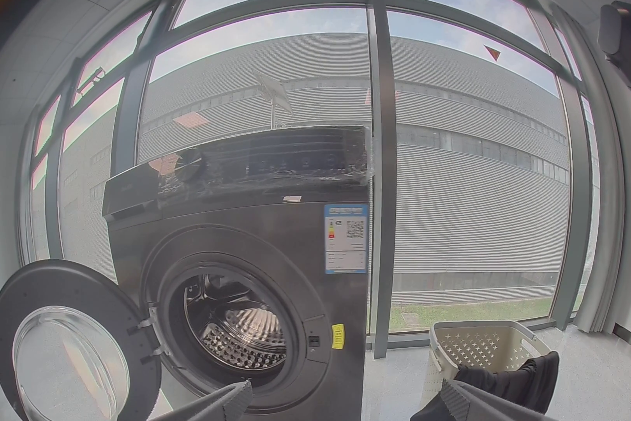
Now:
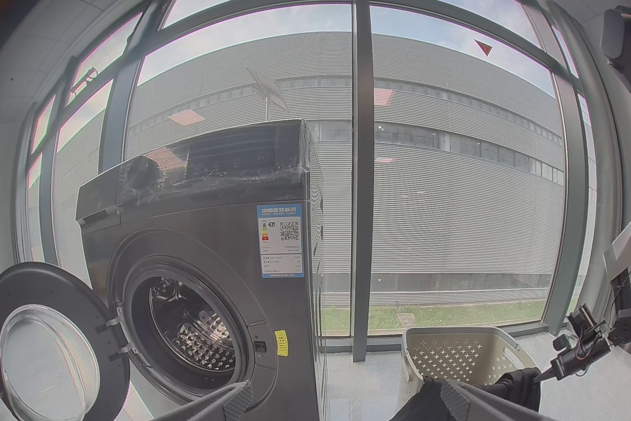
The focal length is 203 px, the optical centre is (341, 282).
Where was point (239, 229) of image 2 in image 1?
[305, 226]
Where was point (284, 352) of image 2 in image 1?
[339, 346]
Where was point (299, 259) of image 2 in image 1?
[362, 256]
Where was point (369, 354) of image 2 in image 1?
[389, 351]
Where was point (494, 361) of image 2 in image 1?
[512, 352]
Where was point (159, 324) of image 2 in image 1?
[192, 324]
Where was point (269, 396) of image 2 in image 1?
[316, 391]
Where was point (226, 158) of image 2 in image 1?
[292, 156]
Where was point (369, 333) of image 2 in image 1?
[390, 330]
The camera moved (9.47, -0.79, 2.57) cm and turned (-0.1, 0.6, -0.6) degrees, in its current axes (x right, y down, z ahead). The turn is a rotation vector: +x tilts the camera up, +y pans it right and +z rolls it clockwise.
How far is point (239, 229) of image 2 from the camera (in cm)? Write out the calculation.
In image 1: (305, 226)
Lens distortion: too large to triangulate
Depth by eye: about 28.1 cm
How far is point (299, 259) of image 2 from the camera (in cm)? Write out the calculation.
In image 1: (362, 256)
Lens distortion: small
Corrected for the turn = (362, 256) rotated by (0.1, -0.6, 0.6) degrees = (360, 256)
Parallax in x = 360 - 299 = 61 px
Pixels from centre = 360 - 341 = 19 px
Depth = (focal length * move right - pixels from centre * move ahead) / parallax = (203 * 9.47 - 19 * 2.57) / 61 = (1922.41 - 48.83) / 61 = 1873.58 / 61 = 30.7 cm
